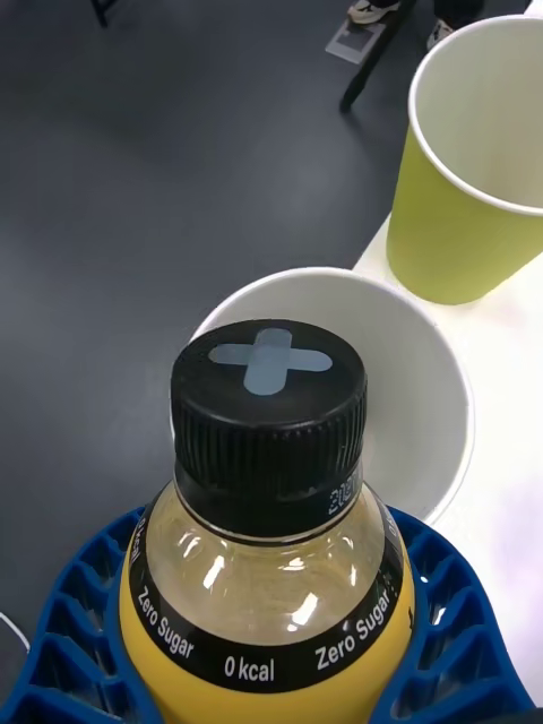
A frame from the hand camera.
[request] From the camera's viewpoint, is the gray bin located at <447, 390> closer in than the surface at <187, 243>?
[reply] Yes.
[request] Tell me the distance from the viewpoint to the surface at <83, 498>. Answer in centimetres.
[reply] 123.0 cm.
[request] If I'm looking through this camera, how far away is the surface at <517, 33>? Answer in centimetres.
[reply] 40.5 cm.
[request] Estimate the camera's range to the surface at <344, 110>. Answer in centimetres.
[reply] 157.8 cm.
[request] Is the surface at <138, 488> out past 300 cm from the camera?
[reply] No.
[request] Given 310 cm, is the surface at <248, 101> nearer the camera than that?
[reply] Yes.
